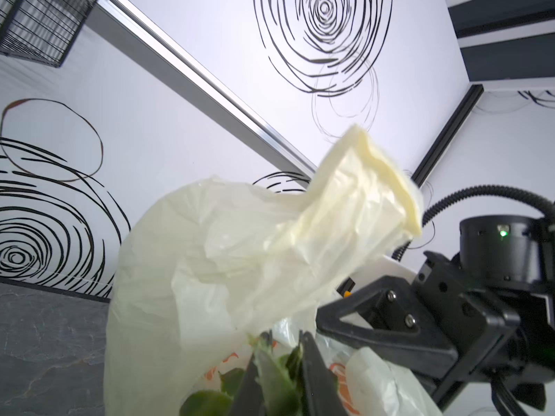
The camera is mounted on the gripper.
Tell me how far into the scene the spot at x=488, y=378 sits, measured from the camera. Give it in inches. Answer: 6.0
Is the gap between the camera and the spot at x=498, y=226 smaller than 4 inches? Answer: No.
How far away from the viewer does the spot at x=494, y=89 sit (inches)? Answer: 27.8
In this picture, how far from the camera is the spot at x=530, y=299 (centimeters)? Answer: 17.8
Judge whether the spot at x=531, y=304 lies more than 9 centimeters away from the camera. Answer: Yes.
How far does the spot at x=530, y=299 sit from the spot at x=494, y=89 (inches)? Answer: 32.4
